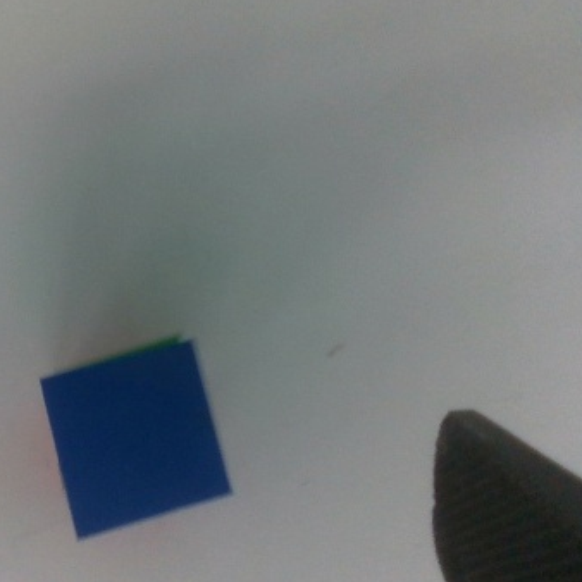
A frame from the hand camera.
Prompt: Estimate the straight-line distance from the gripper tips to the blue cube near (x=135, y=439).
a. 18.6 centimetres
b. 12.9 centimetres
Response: b.

